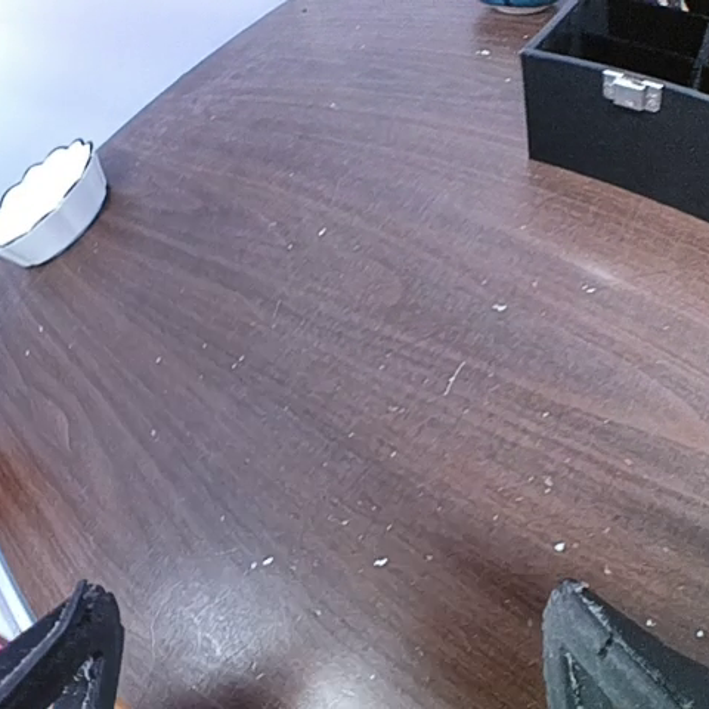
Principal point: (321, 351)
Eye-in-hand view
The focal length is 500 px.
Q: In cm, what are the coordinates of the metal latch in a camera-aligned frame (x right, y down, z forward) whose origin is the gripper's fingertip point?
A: [14.7, -17.9, 9.5]
